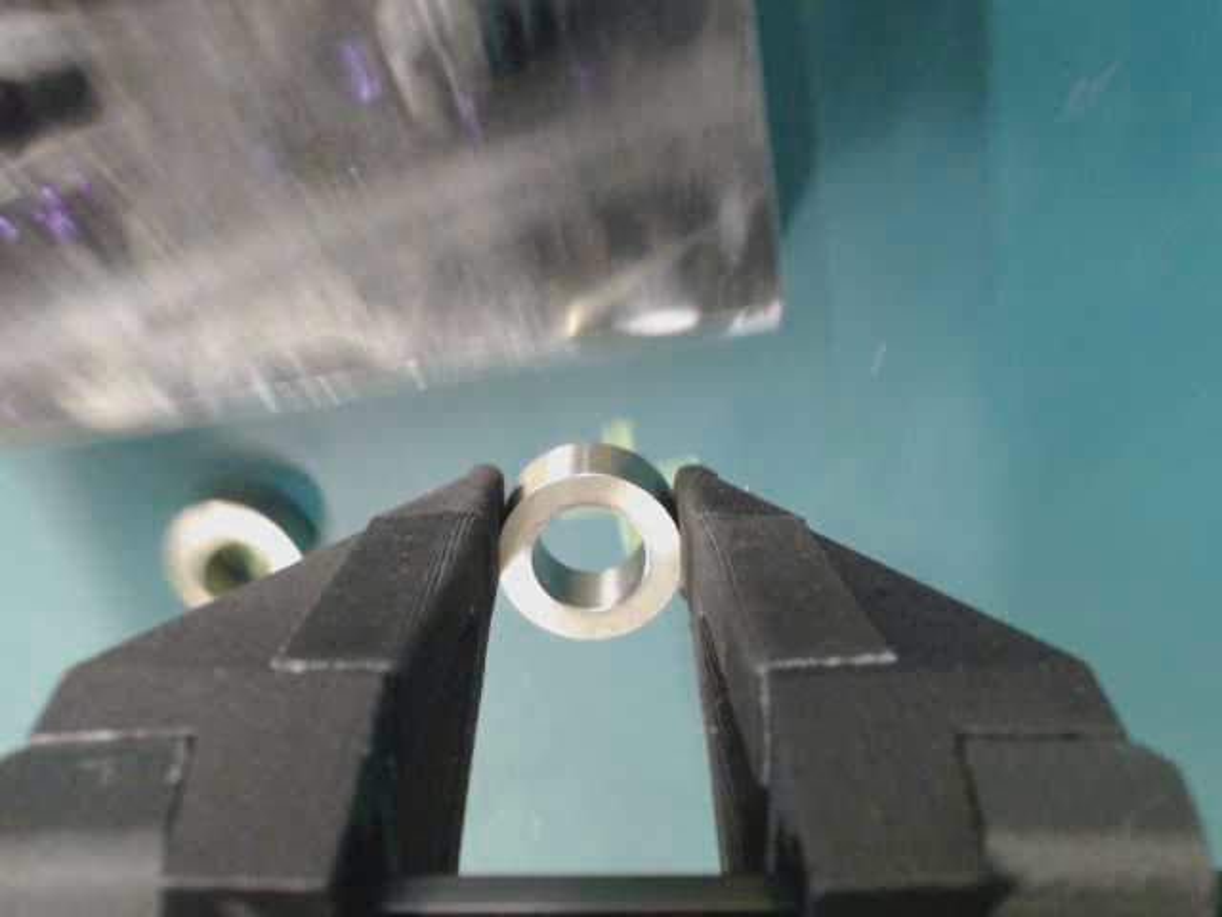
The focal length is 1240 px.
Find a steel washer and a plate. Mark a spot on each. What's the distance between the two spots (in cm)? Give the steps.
Steel washer: pixel (594, 618), depth ≈ 16.4 cm
Plate: pixel (382, 190), depth ≈ 18.6 cm
Difference across the image ≈ 6.9 cm
Depth difference = 18.6 − 16.4 = 2.2 cm
Total distance = √(difference across the image² + depth difference²) = √(6.9² + 2.2²) = 7.2 cm
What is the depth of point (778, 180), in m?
0.21
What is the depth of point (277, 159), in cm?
18.5
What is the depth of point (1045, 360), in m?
0.22
